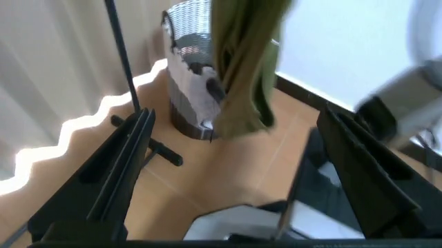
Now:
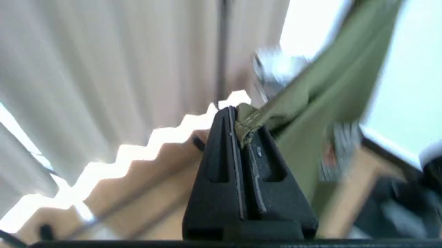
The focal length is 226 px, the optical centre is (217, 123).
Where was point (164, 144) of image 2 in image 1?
[74, 131]
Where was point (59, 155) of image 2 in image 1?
out of view
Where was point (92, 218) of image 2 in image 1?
out of view
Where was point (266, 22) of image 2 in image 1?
out of view
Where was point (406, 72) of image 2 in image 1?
[321, 13]
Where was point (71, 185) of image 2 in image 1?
out of view
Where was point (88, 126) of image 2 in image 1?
out of view
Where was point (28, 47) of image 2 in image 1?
out of view
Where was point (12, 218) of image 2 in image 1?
out of view
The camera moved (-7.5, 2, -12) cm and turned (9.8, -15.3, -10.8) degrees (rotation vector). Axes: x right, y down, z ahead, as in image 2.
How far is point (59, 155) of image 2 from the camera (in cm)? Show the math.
In image 1: out of view, so can't triangulate
Depth ≈ 84.6 cm
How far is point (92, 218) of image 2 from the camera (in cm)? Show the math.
In image 1: out of view, so can't triangulate
Depth ≈ 91.4 cm
